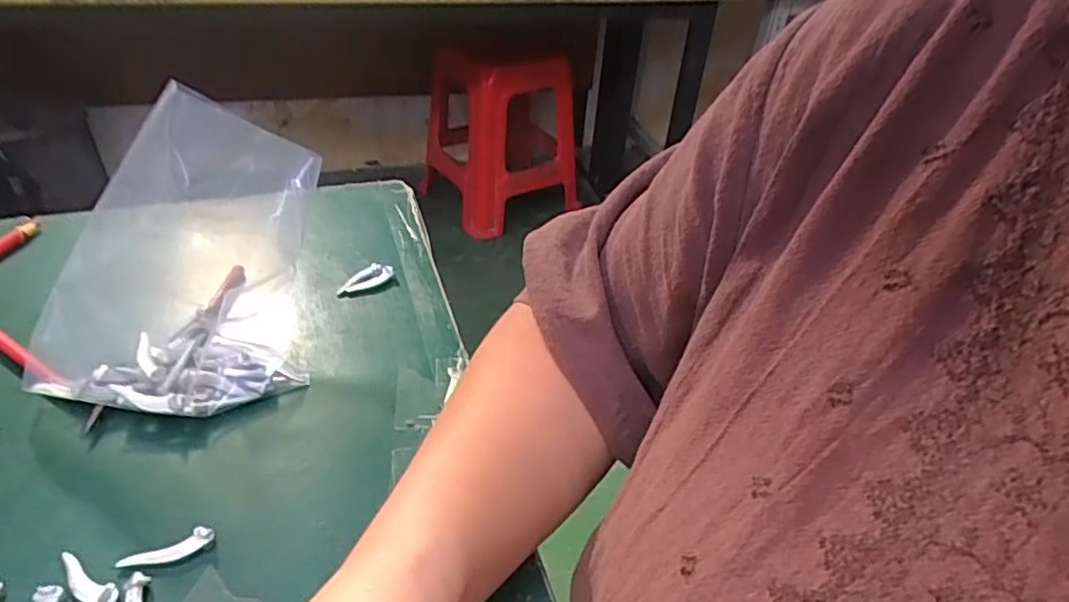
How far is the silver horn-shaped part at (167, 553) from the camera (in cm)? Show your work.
Endpoints: (118, 569), (213, 529)
Real size ≈ 4.6 cm
Apparent size = √((213 - 118)² + (569 - 529)²) = 103 px
Focal length ≈ 660 px
Depth = focal length · real size / apparent size = 660 · 4.6 / 103 = 29.5 cm
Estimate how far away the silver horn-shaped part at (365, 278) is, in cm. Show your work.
Endpoints: (337, 295), (393, 267)
Real size ≈ 4.5 cm
Apparent size = √((393 - 337)² + (295 - 267)²) = 63 px
Depth = focal length · real size / apparent size = 660 · 4.5 / 63 = 47.1 cm
